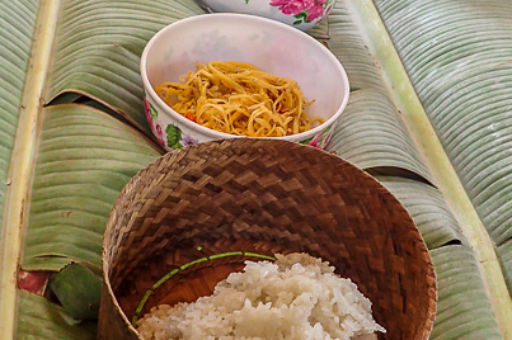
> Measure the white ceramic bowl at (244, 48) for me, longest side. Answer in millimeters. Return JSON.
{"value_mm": 172}
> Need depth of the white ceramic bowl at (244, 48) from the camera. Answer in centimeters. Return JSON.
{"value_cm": 88.8}
